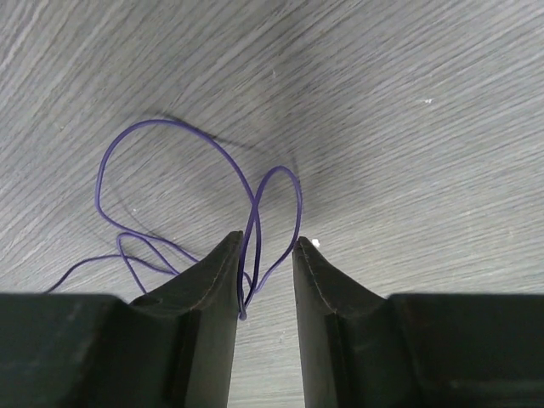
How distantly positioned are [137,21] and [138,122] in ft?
0.131

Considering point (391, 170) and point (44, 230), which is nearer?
point (391, 170)

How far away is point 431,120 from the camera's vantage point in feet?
0.378

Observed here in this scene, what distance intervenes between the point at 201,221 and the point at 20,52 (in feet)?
0.331

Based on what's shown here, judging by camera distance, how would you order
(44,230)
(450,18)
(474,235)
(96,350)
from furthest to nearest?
(44,230) > (474,235) > (450,18) > (96,350)

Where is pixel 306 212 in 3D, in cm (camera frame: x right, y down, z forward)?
(1.5, 0.4, 15.3)

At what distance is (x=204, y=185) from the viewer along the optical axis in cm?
15.5

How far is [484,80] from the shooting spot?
0.104 m

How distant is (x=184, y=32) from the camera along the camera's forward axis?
0.113m

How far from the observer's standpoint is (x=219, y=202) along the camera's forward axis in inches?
6.28

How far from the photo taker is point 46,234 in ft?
0.674

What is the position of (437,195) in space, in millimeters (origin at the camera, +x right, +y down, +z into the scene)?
(66, -3, 134)

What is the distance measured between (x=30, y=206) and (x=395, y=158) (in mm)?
199

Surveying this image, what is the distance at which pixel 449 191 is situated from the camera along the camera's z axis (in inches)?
5.18

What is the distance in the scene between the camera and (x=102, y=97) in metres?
0.135

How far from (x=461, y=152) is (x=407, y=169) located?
1.9 cm

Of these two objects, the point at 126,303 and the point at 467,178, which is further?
the point at 467,178
